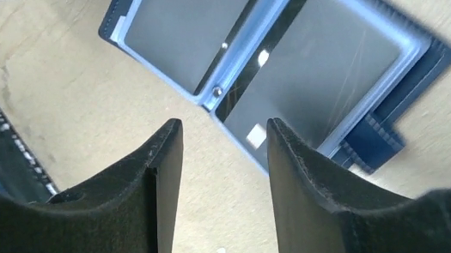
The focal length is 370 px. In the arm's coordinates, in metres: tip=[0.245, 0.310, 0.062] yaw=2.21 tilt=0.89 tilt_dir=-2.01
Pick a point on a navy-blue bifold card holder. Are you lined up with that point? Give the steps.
Navy-blue bifold card holder: pixel (244, 20)
Spot straight below the gripper: (261, 109)
Gap right in the image: about -0.010 m
Gap up in the image: about 0.042 m
Image right, in the arm's axes = (cos(yaw), sin(yaw)) = (cos(2.21), sin(2.21)) = (-0.597, 0.803)
Image up, in the arm's axes = (-sin(yaw), cos(yaw)) = (-0.803, -0.597)
Move = gap right * image right + gap up * image up = -0.010 * (-0.597, 0.803) + 0.042 * (-0.803, -0.597) = (-0.028, -0.033) m
Goal = tip + move = (0.245, 0.310) + (-0.028, -0.033) = (0.217, 0.277) m
Distance to move = sqrt((-0.028)^2 + (-0.033)^2) = 0.043 m
Lined up (within 0.02 m)? 0.043 >= 0.02, so no
